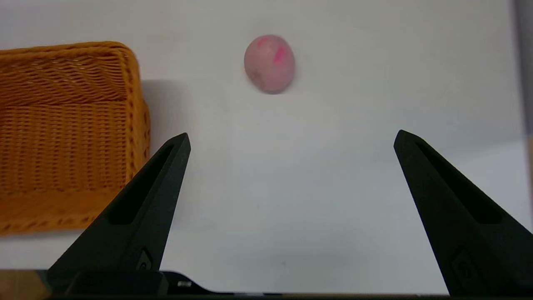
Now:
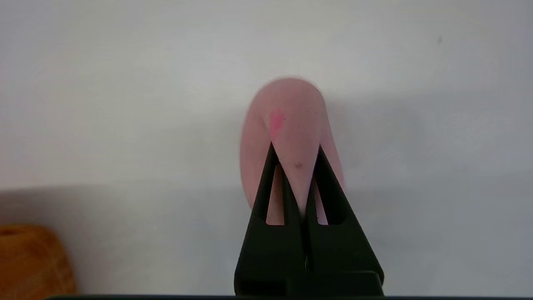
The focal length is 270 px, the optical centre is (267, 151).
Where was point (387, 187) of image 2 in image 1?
[313, 102]
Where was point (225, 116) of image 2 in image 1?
[233, 62]
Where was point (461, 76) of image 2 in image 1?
[349, 52]
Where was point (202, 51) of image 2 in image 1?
[225, 32]
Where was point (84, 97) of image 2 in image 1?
[162, 49]
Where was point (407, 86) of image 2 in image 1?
[323, 54]
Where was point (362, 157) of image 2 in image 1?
[300, 87]
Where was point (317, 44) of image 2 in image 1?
[281, 33]
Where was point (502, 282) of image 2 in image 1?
[374, 158]
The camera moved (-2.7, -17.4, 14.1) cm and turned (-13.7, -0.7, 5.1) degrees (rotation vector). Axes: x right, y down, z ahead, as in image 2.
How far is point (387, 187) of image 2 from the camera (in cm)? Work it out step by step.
Same point in image 1: (313, 102)
Lens distortion: small
Without the rotation = (313, 102) rotated by (13.7, 0.7, -5.1) degrees = (312, 26)
Parallax in y = 26 − 187 = -161 px
Pixels from centre = 26 − 151 = -125 px
Depth = (focal length × move down − pixels from centre × move ahead) / parallax = (270 × (-17.4) − (-125) × 14.1) / (-161) = (-4698 − (-1762.5)) / (-161) = -2935.5 / (-161) = 18.2 cm
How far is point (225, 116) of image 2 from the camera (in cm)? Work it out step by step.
Same point in image 1: (233, 62)
Lens distortion: small
Without the rotation = (233, 62) rotated by (13.7, 0.7, -5.1) degrees = (221, -13)
Parallax in y = -13 − 116 = -129 px
Pixels from centre = -13 − 151 = -164 px
Depth = (focal length × move down − pixels from centre × move ahead) / parallax = (270 × (-17.4) − (-164) × 14.1) / (-129) = (-4698 − (-2312.4)) / (-129) = -2385.6 / (-129) = 18.5 cm
